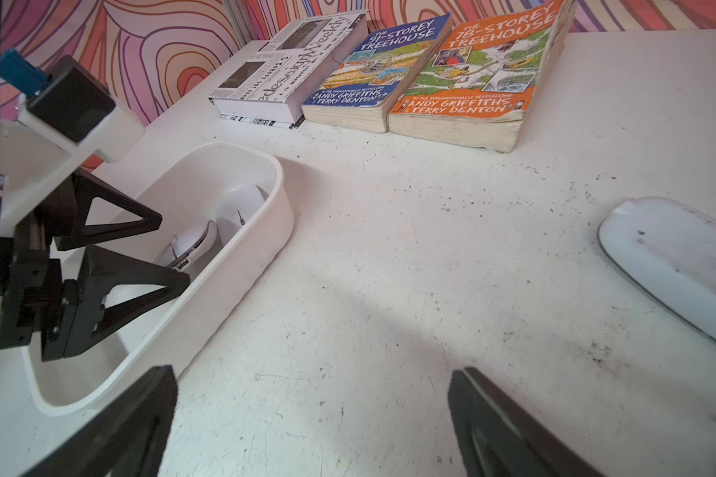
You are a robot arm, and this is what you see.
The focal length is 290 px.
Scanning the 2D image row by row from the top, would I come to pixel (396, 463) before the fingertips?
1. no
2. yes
1.
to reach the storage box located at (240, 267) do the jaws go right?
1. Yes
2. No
2.
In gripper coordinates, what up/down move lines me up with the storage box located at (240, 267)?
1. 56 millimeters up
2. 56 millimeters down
2.
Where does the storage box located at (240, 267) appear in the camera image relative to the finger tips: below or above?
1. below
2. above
2.
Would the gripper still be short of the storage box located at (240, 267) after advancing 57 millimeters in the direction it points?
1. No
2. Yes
2.
